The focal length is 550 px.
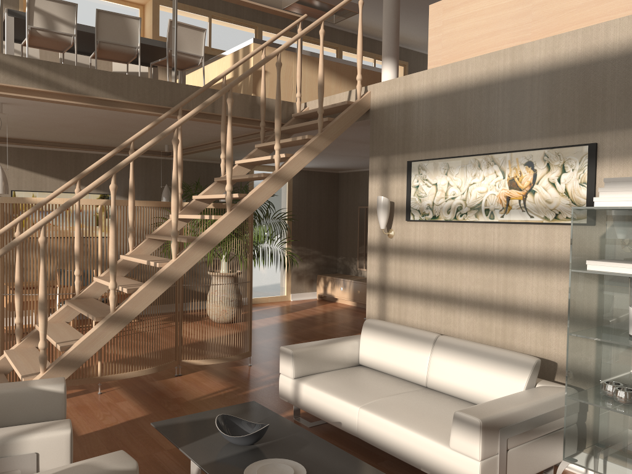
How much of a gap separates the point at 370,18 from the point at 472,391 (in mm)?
8095

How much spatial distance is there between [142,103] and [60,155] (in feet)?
11.4

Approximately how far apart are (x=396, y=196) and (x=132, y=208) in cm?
221

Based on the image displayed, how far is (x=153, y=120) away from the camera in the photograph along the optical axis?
218 inches

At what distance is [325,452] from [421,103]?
2.77 m

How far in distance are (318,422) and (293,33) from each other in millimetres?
7518

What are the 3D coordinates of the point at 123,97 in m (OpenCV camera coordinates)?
(-1.62, -1.17, 4.61)

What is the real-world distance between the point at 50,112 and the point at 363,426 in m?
4.12

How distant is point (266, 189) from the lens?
424 cm

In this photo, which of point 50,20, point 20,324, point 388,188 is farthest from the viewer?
point 50,20

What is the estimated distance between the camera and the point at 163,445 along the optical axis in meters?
3.62

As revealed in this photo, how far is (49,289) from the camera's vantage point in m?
4.42

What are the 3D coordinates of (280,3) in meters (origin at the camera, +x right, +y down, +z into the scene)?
(-0.60, -3.92, 9.20)

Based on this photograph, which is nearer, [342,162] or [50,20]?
[50,20]

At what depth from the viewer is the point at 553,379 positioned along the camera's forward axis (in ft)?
11.4

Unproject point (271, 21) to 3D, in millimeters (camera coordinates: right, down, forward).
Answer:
(-762, -3725, 9452)

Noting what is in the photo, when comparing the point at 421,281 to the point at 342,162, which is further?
the point at 342,162

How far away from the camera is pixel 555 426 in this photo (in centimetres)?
300

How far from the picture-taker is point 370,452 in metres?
3.56

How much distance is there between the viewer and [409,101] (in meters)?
4.46

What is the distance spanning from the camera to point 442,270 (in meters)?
4.20

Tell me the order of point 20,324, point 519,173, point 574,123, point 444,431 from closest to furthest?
point 444,431 → point 574,123 → point 519,173 → point 20,324

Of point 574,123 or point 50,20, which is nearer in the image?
point 574,123
